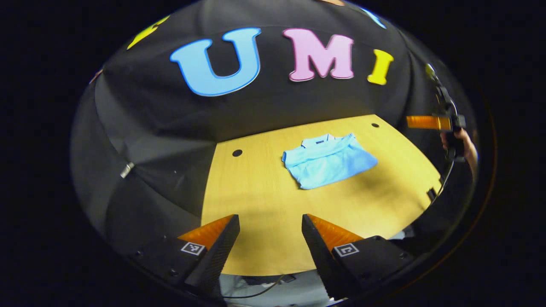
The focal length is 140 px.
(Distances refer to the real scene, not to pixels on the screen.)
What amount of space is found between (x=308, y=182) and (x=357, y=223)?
0.223 meters

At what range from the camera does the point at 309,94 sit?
498mm

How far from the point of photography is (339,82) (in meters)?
0.459

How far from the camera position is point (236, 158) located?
584mm

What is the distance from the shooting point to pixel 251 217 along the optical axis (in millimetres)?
377

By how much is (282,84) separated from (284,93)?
48mm

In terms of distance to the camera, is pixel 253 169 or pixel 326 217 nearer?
pixel 326 217

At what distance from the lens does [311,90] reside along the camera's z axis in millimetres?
483

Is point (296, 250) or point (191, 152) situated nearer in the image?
point (296, 250)

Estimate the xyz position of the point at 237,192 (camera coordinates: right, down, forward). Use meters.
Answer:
(-0.123, 0.147, 0.460)

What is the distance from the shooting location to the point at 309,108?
0.567 metres

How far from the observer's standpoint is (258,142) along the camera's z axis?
2.088 ft

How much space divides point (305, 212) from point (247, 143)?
17.35 inches

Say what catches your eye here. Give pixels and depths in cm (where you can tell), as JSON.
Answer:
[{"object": "light blue polo shirt", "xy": [327, 161]}, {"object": "wooden table", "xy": [264, 200], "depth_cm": 42.3}]

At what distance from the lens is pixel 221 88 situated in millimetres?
399

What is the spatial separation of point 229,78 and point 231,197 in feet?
1.539

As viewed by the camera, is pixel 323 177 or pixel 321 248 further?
pixel 323 177

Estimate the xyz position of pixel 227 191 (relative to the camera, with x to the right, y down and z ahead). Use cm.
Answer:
(-16.2, 14.8, 46.7)
